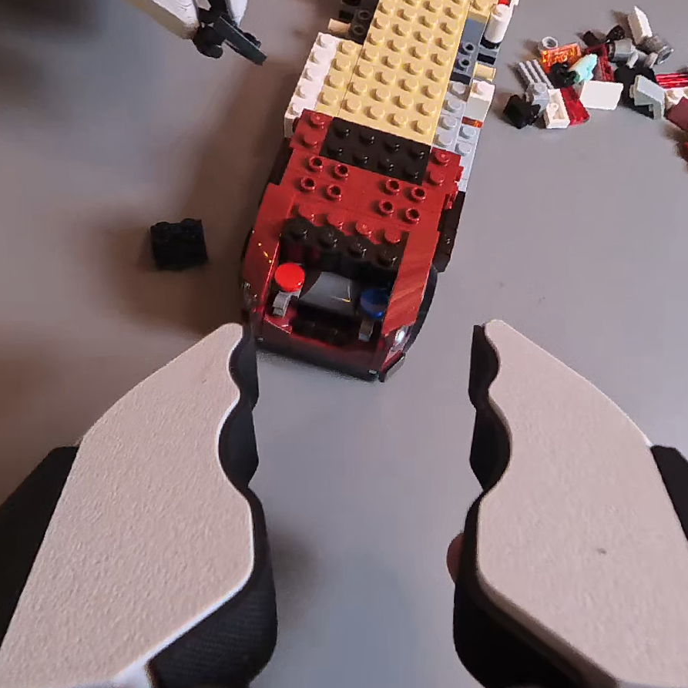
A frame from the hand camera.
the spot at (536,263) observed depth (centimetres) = 21.4
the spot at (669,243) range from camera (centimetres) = 22.3
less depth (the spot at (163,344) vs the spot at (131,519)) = spot at (131,519)
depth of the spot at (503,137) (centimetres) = 23.5
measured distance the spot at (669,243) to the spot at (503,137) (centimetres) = 7.2
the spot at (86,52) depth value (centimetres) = 23.0
